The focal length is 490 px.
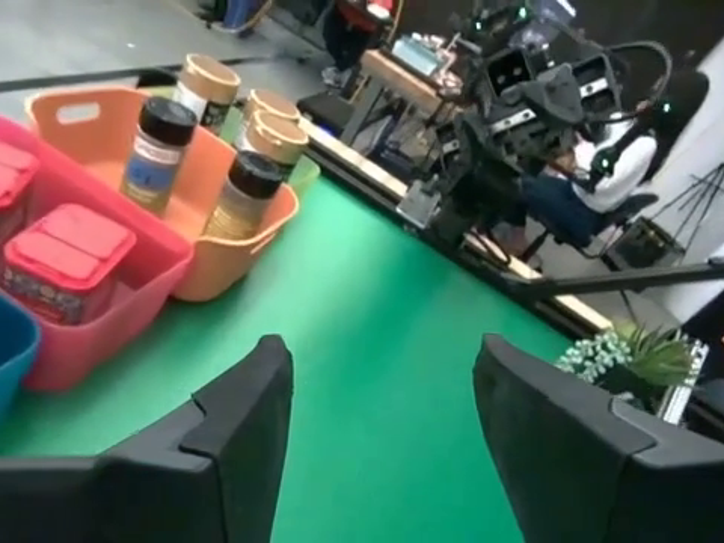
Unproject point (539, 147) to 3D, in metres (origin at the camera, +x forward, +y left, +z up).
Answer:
(0.524, -0.186, 0.131)

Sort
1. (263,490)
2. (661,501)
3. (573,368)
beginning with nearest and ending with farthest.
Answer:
1. (661,501)
2. (263,490)
3. (573,368)

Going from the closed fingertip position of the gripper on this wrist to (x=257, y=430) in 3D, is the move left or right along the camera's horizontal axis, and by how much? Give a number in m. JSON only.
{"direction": "left", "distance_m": 0.020}

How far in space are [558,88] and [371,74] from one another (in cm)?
165.9

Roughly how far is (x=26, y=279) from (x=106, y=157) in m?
0.256

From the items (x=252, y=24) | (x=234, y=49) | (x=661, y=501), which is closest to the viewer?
(x=661, y=501)

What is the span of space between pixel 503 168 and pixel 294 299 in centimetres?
36.9

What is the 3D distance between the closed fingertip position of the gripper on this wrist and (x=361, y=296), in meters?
0.429

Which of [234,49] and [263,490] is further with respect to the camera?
[234,49]

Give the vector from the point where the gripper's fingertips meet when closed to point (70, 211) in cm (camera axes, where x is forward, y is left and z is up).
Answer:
(17.2, 17.9, 5.6)

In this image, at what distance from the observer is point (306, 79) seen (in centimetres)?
442.1

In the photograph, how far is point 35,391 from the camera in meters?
0.277

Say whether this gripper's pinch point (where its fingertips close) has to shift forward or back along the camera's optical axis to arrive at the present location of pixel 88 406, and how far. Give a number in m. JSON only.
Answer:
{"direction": "forward", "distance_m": 0.178}

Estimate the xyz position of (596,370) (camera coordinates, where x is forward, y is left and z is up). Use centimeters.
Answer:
(62.0, -29.1, -12.3)

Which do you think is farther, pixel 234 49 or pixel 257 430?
pixel 234 49

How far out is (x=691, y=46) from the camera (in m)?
3.596

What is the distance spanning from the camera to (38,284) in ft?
0.804

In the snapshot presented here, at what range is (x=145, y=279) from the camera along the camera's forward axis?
0.363 m

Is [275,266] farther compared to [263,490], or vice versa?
[275,266]

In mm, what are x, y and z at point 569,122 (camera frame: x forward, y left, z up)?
(470, -195, 140)

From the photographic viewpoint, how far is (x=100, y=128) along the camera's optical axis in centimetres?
44.1

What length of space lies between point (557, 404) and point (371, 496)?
30.7cm

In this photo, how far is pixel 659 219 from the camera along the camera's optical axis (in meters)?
4.214

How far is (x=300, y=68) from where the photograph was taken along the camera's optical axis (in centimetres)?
457.1

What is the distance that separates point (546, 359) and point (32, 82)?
2.441m

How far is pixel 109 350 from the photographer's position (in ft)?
1.016

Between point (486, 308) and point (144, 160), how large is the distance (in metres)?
0.467
